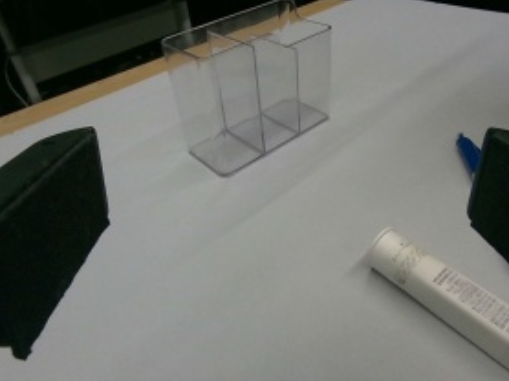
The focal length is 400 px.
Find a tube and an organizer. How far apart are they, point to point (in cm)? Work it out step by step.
Tube: at (458, 303), depth ≈ 19.0 cm
Organizer: at (251, 94), depth ≈ 29.8 cm
Difference across the image ≈ 15.6 cm
Depth difference = 29.8 - 19.0 = 10.8 cm
Distance = √(difference across the image² + depth difference²) = √(15.6² + 10.8²) = 19.0 cm
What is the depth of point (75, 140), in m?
0.084
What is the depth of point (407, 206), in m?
0.276
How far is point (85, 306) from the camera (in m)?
0.235
